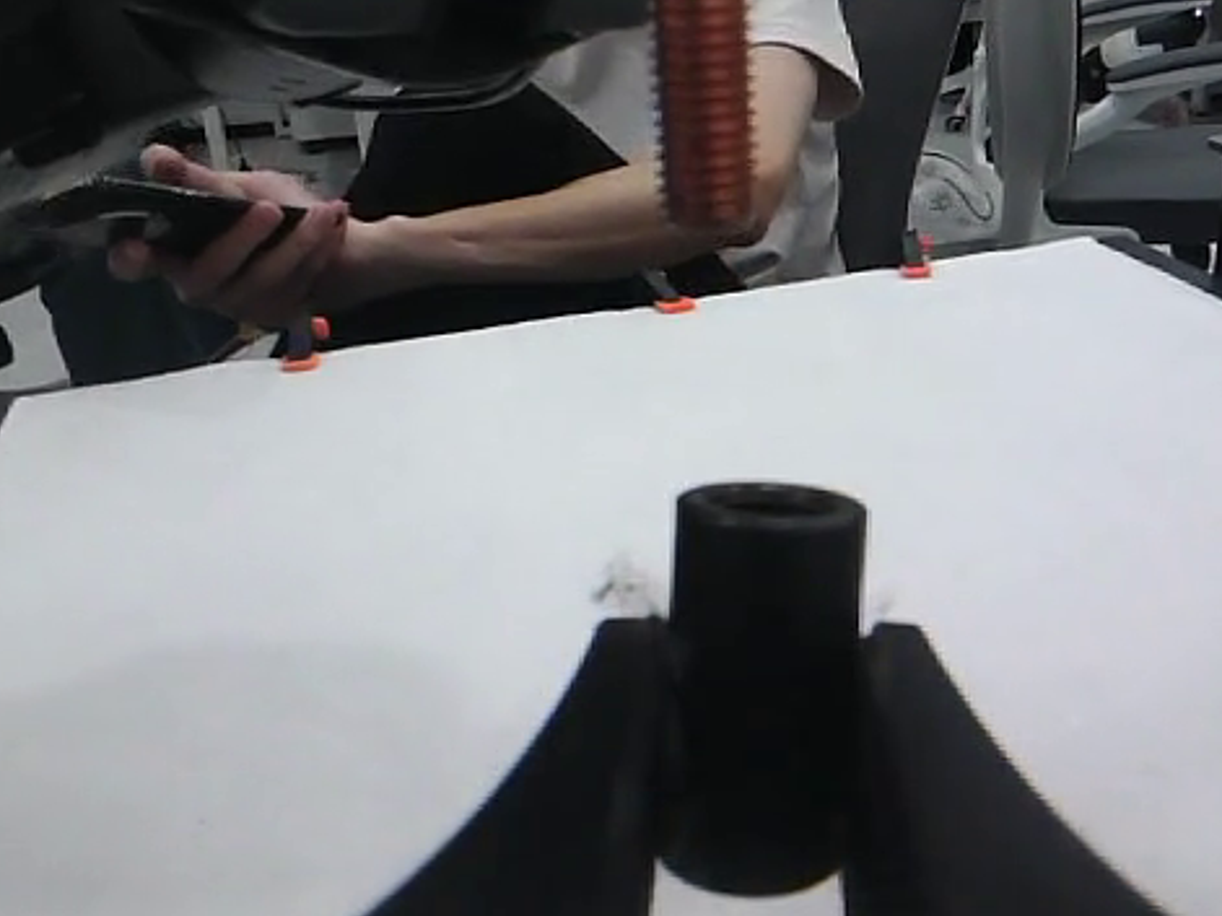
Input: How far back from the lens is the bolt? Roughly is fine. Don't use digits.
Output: nine centimetres
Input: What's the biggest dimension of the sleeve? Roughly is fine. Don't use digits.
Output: three centimetres
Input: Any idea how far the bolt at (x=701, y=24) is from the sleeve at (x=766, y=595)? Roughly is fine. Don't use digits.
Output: five centimetres
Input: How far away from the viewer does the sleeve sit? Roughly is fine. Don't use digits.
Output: ten centimetres
